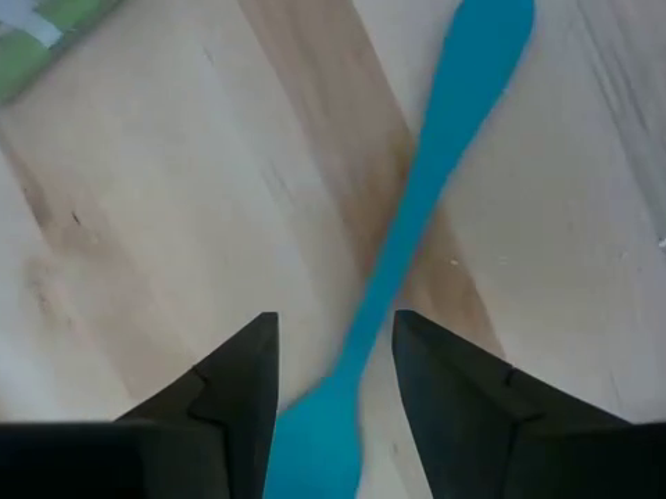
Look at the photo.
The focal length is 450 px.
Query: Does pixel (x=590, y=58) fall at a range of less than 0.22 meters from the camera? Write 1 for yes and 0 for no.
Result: 1
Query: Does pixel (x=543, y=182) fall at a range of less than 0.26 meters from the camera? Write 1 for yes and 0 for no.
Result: 1
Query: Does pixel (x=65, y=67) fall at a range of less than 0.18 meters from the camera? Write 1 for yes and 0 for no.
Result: 1
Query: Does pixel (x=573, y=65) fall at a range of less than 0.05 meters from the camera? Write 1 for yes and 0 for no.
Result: 0
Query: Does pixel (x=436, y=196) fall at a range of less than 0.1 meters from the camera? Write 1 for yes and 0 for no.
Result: 0
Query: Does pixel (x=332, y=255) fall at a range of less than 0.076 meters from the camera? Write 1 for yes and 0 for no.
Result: 0
